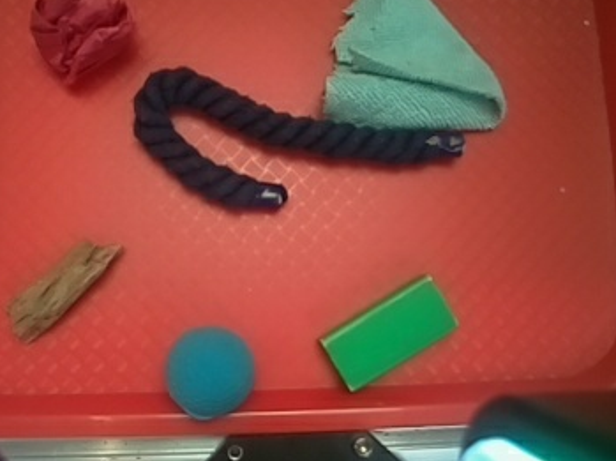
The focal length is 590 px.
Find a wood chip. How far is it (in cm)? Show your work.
Position in the image: (66, 290)
Endpoints: (13, 332), (99, 246)
Apparent size = √((99 − 13)² + (332 − 246)²) = 122 px
Actual size ≈ 6.0 cm
Distance = focal length × actual size / apparent size = 590 × 6.0 / 122 = 29.0 cm
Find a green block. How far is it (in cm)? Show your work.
Position in the image: (389, 332)
Endpoints: (335, 368), (446, 298)
Apparent size = √((446 − 335)² + (368 − 298)²) = 131 px
Actual size ≈ 6.3 cm
Distance = focal length × actual size / apparent size = 590 × 6.3 / 131 = 28.4 cm
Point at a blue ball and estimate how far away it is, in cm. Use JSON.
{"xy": [209, 370], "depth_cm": 25.9}
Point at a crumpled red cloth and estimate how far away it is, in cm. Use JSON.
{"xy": [83, 23], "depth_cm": 25.9}
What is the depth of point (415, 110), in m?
0.280
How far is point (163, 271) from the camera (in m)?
0.289
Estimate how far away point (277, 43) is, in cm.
29.6
